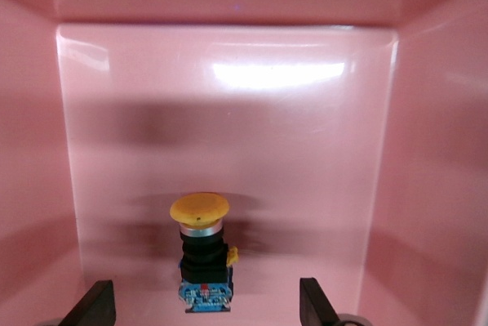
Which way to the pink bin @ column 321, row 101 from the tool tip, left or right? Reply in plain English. Pretty sure it's right.
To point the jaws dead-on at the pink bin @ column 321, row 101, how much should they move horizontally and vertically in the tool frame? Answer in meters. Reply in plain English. Move the gripper 0.072 metres to the right and 0.102 metres up.
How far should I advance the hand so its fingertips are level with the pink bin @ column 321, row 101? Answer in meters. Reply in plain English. I'd say 0.054 metres.
